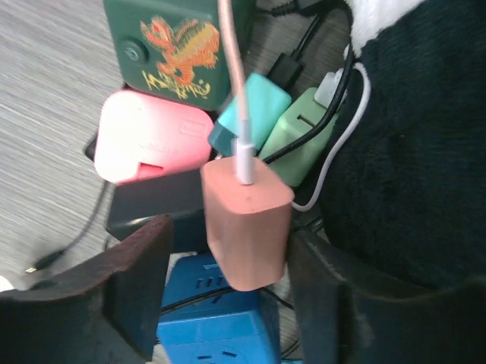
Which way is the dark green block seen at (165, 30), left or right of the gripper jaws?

Left.

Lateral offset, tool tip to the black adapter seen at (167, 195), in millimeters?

33 mm left.

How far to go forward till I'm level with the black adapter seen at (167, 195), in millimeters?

29 mm.

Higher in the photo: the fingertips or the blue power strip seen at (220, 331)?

The fingertips.

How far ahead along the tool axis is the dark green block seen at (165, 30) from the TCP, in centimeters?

5.5 cm.

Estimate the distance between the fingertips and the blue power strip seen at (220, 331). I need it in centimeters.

5.9 cm.

